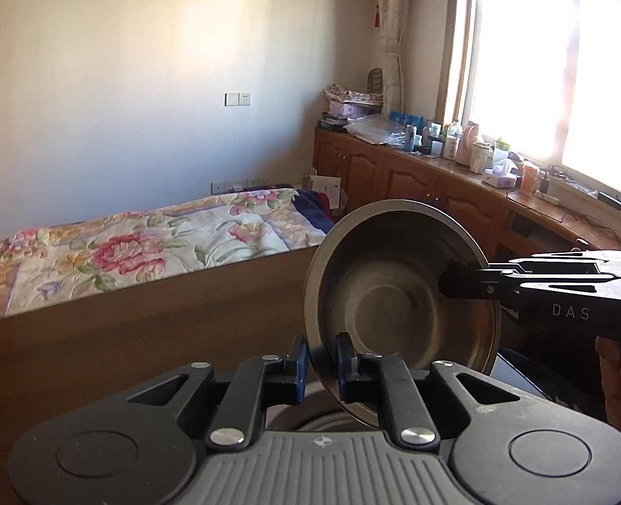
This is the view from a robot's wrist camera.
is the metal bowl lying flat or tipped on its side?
it's tipped up on its side, so you can see into it.
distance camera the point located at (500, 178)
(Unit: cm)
About 112.3 centimeters from the camera.
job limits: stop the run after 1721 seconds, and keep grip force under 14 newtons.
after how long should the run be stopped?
it should be stopped after 1721 seconds.
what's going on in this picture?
two grippers are around a shiny metal bowl in a bedroom, with a flowery bedspread on the bed and a long wooden cabinet full of clutter under a bright window.
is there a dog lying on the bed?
no, there's no dog on the bed.
